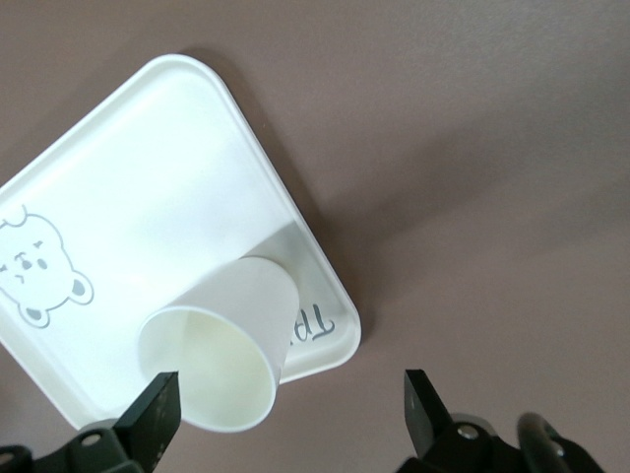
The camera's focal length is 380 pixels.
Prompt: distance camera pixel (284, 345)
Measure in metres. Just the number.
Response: 0.202

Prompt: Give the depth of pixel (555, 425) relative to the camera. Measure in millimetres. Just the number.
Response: 249

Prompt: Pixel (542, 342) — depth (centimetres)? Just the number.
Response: 23.1

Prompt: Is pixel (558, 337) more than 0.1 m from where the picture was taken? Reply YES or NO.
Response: YES

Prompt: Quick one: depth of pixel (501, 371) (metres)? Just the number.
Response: 0.244

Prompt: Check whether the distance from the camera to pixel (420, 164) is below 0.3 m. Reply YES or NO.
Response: YES

